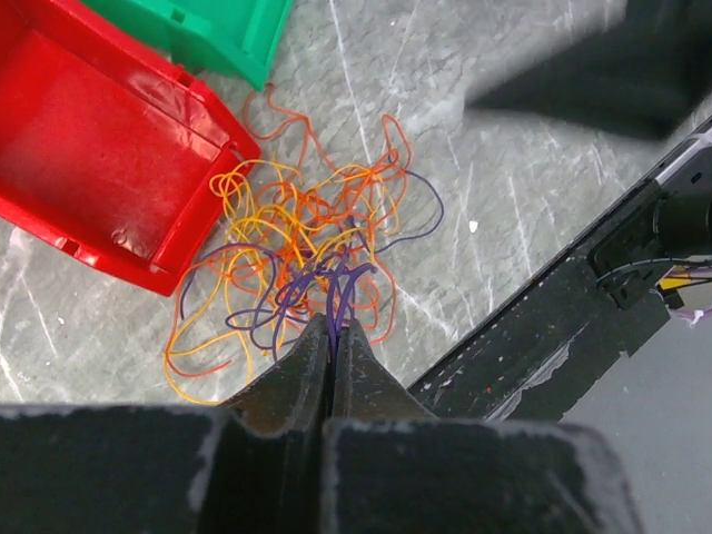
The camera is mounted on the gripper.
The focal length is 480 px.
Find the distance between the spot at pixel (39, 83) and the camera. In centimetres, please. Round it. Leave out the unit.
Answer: 32
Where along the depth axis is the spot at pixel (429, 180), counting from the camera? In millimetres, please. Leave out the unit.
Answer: 407
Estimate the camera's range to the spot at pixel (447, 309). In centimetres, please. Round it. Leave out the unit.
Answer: 41
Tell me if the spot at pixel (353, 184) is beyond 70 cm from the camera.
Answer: No
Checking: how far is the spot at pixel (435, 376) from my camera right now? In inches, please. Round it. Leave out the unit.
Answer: 16
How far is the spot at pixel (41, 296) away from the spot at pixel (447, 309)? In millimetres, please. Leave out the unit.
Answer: 305
